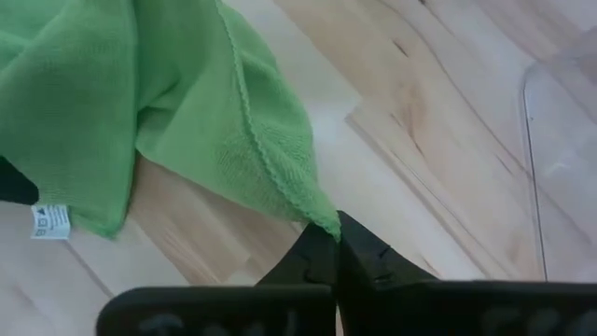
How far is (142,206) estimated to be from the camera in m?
0.208

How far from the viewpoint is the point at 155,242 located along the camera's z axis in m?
0.207

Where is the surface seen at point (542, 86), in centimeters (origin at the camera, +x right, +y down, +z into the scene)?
(17.6, -6.0, 21.6)

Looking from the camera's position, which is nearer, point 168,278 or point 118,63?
point 118,63

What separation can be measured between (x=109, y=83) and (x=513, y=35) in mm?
280

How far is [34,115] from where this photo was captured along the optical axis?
0.598 feet

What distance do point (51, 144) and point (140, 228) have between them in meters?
0.077

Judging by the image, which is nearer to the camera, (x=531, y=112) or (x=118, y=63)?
(x=118, y=63)

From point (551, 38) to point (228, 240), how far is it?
274mm

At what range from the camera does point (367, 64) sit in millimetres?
215

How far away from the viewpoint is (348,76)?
21.4cm

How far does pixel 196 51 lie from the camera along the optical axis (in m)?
0.179

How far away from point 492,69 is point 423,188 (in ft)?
0.328

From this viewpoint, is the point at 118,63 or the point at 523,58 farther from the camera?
the point at 523,58

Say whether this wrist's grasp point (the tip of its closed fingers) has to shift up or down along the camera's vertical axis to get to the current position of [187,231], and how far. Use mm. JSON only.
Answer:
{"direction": "down", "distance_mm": 24}

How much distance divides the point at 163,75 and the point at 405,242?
19.6cm

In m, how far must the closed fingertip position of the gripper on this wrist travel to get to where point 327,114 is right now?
0.119

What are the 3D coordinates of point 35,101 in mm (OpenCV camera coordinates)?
(-158, -41, 180)

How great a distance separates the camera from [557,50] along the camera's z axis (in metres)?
0.218

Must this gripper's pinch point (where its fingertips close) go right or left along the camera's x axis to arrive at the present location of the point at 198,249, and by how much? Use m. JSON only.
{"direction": "left", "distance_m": 0.080}

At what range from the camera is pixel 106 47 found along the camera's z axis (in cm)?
17.9

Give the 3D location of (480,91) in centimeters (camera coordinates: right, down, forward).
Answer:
(13.0, -5.6, 21.5)

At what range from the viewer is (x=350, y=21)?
21.6cm

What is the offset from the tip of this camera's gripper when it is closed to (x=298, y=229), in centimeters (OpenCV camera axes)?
(-1.1, 2.3, 10.0)
